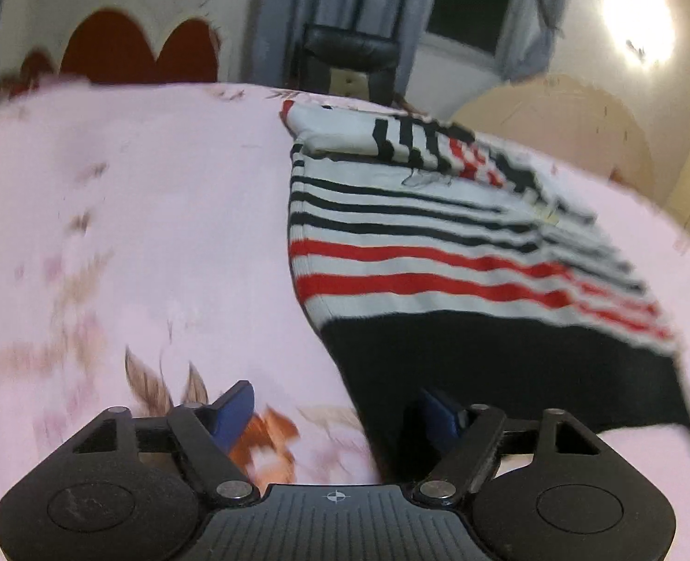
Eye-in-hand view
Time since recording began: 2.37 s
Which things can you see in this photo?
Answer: I can see a striped garment or cloth, a pale pink floral sheet, a black chair, curtains, a window, rounded headboard-like panels, a bright light and a black gripper.
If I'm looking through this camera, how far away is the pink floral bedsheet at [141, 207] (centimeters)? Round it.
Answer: 24 centimeters
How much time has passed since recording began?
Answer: 2.37 seconds have passed since recording began.
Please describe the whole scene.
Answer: A striped knitted item in black, white and red lies partly folded on a pale pink floral sheet. Behind it are a dark chair, grey-blue curtains and rounded panels against the wall, with a bright light at the upper right. The black gripper with blue pads is in the foreground.
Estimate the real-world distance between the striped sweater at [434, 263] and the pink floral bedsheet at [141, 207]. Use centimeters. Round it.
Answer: 24 centimeters
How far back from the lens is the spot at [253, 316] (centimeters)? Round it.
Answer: 19 centimeters
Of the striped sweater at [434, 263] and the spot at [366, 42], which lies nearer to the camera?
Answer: the striped sweater at [434, 263]
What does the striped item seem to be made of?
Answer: It seems to be made of a soft knitted fabric.
